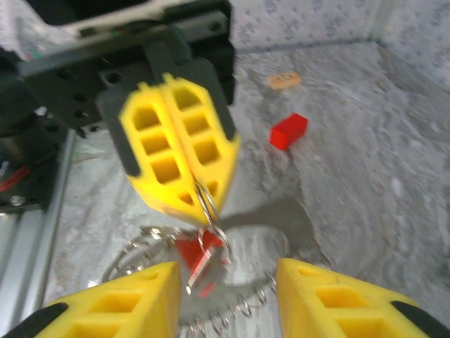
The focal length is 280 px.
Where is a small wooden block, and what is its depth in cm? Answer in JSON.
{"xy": [286, 80], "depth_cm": 55.1}
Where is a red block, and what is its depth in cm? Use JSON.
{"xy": [291, 128], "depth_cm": 41.8}
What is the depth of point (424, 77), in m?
0.586
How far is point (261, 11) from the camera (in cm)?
63.7
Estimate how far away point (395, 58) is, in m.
0.644
